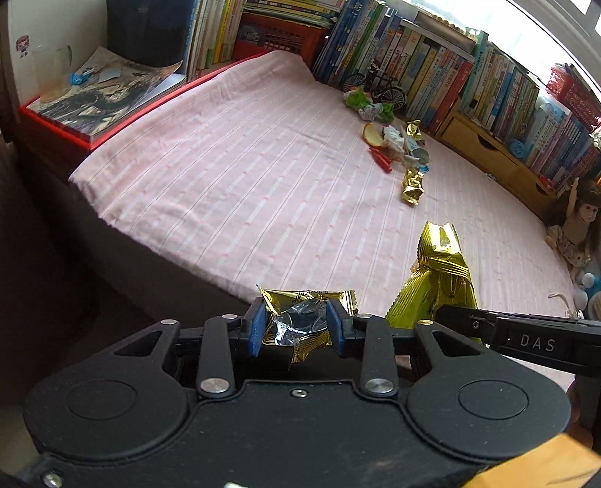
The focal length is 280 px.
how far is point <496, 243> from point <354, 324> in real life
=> 48.7 centimetres.
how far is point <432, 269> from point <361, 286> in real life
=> 11.6 centimetres.
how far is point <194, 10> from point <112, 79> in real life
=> 18.6 centimetres.
